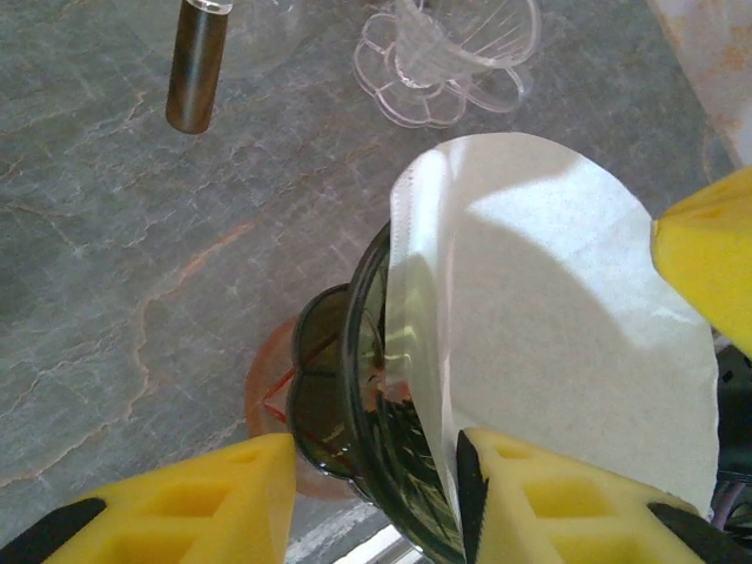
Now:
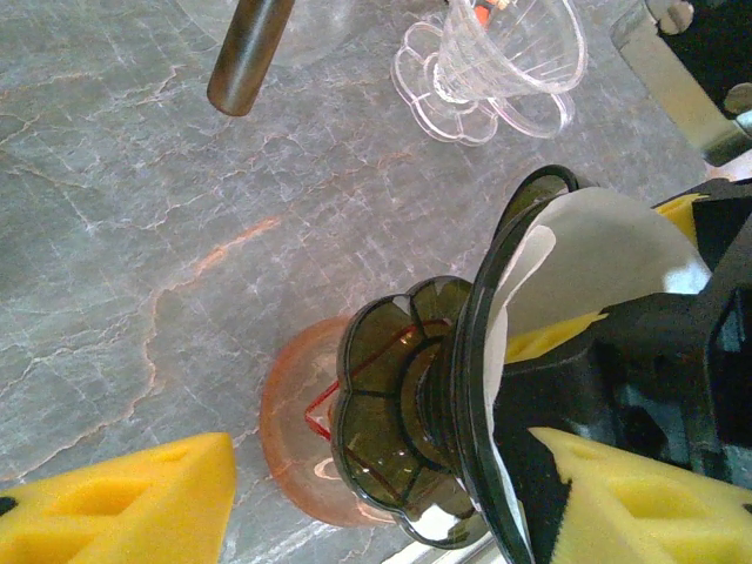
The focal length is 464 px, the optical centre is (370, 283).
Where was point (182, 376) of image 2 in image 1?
[173, 376]
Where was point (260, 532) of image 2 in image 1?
hidden
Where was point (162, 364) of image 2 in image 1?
[154, 367]
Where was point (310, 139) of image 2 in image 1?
[277, 143]
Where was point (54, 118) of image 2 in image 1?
[36, 156]
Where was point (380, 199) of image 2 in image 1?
[351, 191]
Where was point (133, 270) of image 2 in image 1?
[120, 285]
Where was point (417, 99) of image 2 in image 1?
[380, 90]
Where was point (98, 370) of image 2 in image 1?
[96, 377]
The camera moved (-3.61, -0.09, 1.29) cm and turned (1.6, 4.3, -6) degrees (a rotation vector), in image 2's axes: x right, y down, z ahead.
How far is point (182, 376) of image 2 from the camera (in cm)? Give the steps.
Match in image 1: (173, 376)
Lens distortion: small
Without the rotation = (173, 376) rotated by (-1.6, -4.3, 6) degrees = (119, 369)
Shift in x = 119 - 182 = -63 px
Pixels from centre = 119 - 370 = -251 px
Depth = (focal length * move right - pixels from centre * move ahead) / shift = (464 * (-3.61) - (-251) * 1.29) / (-63) = (-1675.04 - (-323.79)) / (-63) = -1351.25 / (-63) = 21.4 cm
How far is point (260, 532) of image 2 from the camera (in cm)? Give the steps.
Match in image 1: hidden, so can't triangulate
Estimated depth ~ 21.5 cm
